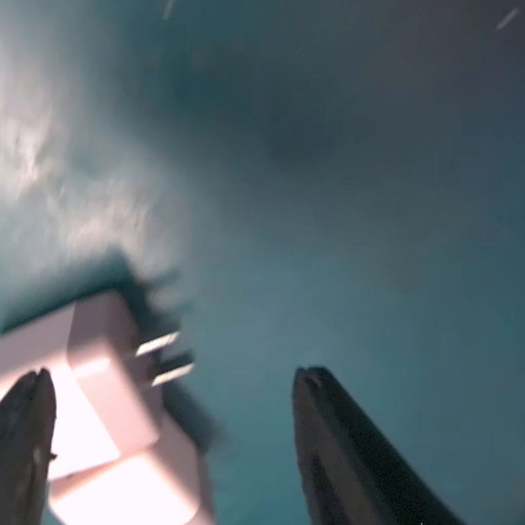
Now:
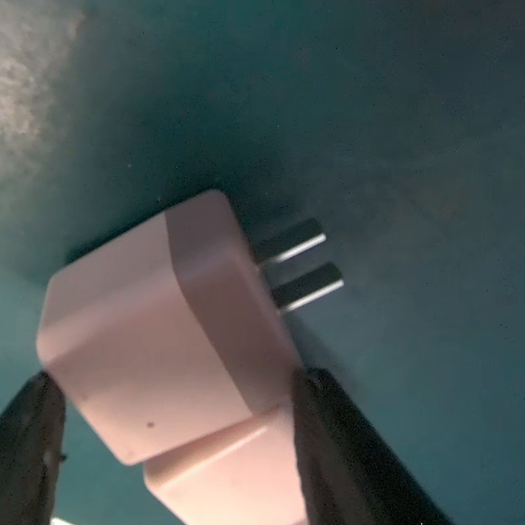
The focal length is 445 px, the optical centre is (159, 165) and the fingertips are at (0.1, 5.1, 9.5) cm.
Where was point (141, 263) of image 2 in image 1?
[53, 342]
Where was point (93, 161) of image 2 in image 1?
[31, 264]
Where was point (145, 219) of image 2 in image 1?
[63, 305]
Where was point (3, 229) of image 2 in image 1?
out of view
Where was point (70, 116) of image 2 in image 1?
[16, 233]
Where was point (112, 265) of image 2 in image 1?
[35, 341]
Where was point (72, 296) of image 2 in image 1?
[3, 361]
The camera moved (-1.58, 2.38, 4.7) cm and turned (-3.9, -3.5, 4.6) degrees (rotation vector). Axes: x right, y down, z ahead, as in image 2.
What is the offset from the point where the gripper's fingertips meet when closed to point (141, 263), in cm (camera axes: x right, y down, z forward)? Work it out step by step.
In image 1: (53, 342)
Lens distortion: small, but non-square pixels can throw off triangulation
Estimated depth: about 9.2 cm
Right of the camera = (x - centre x) * depth / focal length = (141 - 159) * 9.2 / 445 = -0.4 cm
Down from the camera = (y - centre y) * depth / focal length = (263 - 165) * 9.2 / 445 = 2.0 cm
Offset = (right, down, depth) - fingertips = (-0.4, 2.0, 9.2) - (0.1, 5.1, 9.5) = (-0.5, -3.1, -0.3) cm
Between the fingers? no
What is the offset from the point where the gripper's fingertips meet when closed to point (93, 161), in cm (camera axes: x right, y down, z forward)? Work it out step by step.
In image 1: (31, 264)
Lens distortion: small, but non-square pixels can throw off triangulation
Estimated depth: about 10.1 cm
Right of the camera = (x - centre x) * depth / focal length = (93 - 159) * 10.1 / 445 = -1.5 cm
Down from the camera = (y - centre y) * depth / focal length = (161 - 165) * 10.1 / 445 = -0.1 cm
Offset = (right, down, depth) - fingertips = (-1.5, -0.1, 10.1) - (0.1, 5.1, 9.5) = (-1.6, -5.2, 0.6) cm
Between the fingers? no
